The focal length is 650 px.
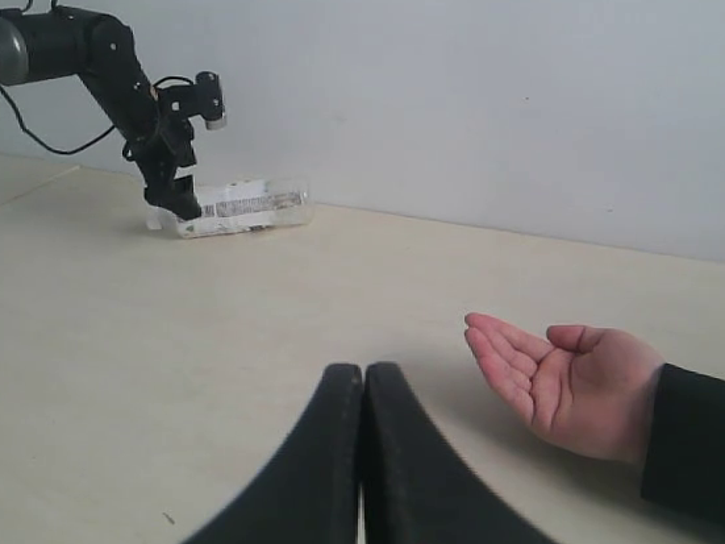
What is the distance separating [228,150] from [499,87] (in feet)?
1.374

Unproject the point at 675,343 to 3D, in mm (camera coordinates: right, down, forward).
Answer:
(277, 62, 585)

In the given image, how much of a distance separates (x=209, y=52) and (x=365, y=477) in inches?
33.03

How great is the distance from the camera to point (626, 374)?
0.407m

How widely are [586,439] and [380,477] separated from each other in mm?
364

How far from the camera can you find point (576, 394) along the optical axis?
427mm

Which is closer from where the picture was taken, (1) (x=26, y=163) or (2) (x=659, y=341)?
(2) (x=659, y=341)

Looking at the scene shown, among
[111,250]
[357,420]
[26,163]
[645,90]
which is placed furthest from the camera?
[26,163]

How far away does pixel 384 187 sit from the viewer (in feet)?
2.747

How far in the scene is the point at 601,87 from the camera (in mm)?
647

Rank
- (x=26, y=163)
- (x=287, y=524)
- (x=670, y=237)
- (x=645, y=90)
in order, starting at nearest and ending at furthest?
(x=287, y=524) < (x=645, y=90) < (x=670, y=237) < (x=26, y=163)

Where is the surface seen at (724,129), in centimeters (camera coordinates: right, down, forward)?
(34.4, -13.6, 61.7)

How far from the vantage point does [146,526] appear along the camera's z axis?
47.3 centimetres

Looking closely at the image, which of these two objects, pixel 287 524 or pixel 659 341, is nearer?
pixel 287 524

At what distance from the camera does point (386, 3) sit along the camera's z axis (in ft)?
2.302

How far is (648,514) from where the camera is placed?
0.444m

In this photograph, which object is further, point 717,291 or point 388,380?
point 717,291

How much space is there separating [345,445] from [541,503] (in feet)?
1.350

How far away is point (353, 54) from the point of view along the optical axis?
0.755m

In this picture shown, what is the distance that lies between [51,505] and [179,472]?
0.306 ft

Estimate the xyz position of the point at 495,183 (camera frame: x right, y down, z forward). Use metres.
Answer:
(0.157, -0.104, 0.761)

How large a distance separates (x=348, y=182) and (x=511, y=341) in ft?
1.467

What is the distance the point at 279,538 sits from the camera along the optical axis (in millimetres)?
68
